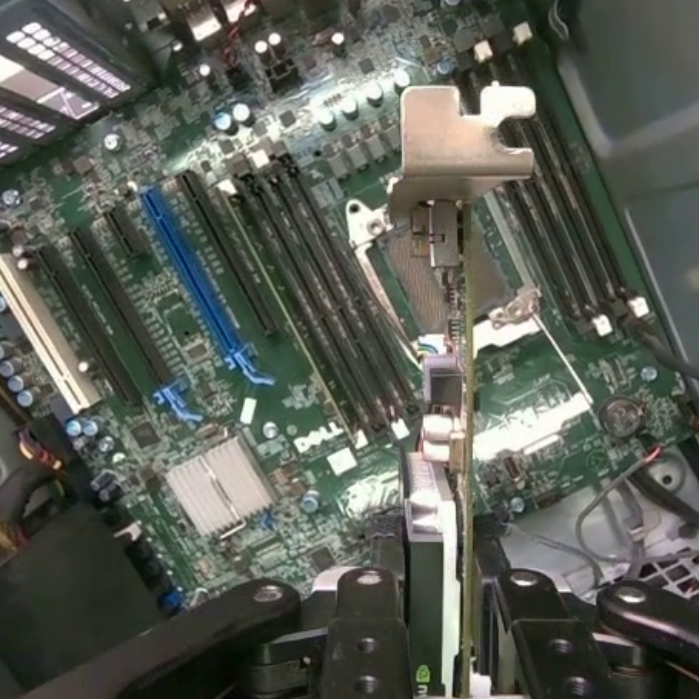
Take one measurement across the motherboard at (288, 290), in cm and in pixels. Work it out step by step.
Actual size ~ 32.0 cm
Edge pixels: (13, 392), (597, 176)
Size in pixels = sqrt((597 - 13)**2 + (392 - 176)**2) = 623 px
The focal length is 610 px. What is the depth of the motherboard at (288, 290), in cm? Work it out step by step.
Depth = focal length * actual size / size in pixels = 610 * 32.0 / 623 = 31.3 cm
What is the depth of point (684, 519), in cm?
35.7
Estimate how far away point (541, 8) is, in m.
0.28
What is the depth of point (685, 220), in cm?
25.3
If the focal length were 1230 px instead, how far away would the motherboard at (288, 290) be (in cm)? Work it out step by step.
Depth = focal length * actual size / size in pixels = 1230 * 32.0 / 623 = 63.2 cm
